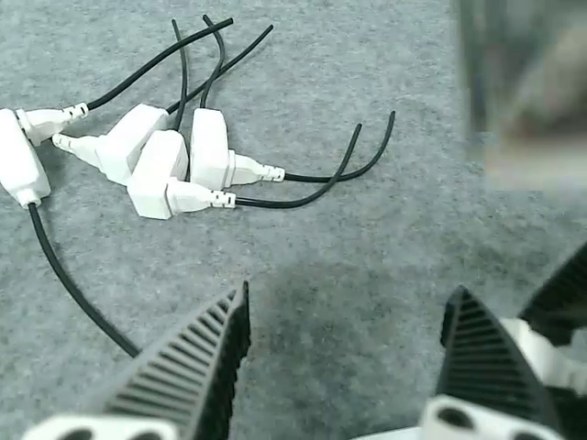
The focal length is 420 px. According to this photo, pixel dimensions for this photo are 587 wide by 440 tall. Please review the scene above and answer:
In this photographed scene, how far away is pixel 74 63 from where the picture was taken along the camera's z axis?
230 mm

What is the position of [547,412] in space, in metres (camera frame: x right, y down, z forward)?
(0.048, 0.035, 0.075)

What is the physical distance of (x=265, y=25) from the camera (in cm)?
24.7

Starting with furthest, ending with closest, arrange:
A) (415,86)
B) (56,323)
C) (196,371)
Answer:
1. (415,86)
2. (56,323)
3. (196,371)

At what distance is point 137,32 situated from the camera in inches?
9.58

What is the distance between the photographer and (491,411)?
0.077 m

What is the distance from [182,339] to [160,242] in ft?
0.344

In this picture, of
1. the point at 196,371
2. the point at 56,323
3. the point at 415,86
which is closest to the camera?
the point at 196,371

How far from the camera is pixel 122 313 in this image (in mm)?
184

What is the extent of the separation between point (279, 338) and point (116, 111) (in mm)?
145

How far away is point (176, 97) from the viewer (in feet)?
0.754

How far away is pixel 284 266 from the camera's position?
202mm

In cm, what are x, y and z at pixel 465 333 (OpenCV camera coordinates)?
(4.4, 2.8, 10.2)

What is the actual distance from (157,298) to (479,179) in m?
0.183

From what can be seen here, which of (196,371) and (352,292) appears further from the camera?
(352,292)

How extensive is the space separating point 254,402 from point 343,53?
0.196 metres

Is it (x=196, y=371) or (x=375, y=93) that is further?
(x=375, y=93)

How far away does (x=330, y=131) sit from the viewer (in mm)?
230

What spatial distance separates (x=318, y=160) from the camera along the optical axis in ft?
0.730

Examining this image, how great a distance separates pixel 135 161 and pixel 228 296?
11.2cm

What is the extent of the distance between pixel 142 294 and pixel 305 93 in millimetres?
138

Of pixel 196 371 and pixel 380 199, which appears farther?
pixel 380 199

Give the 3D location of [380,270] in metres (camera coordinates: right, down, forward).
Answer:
(0.048, 0.026, 0.209)
